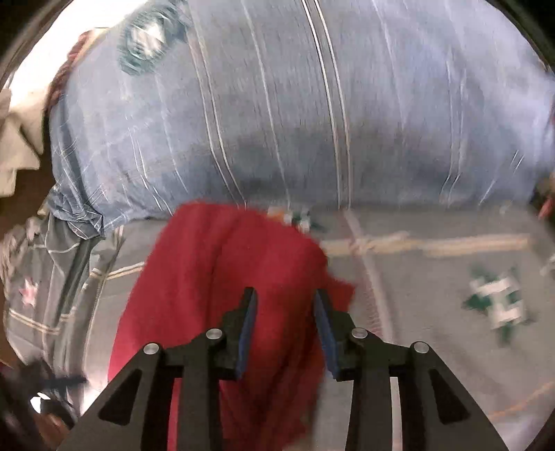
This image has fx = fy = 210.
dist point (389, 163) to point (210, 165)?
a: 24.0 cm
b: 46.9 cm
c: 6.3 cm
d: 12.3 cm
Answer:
a: 24.0 cm
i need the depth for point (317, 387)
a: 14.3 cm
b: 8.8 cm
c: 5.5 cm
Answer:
a: 14.3 cm
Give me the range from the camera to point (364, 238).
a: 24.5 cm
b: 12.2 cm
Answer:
a: 24.5 cm
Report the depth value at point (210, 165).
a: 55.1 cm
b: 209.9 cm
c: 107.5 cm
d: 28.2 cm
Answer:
d: 28.2 cm
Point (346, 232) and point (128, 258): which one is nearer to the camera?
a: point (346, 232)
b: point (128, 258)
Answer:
a: point (346, 232)
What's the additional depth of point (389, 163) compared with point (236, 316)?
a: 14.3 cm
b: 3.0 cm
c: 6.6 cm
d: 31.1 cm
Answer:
a: 14.3 cm
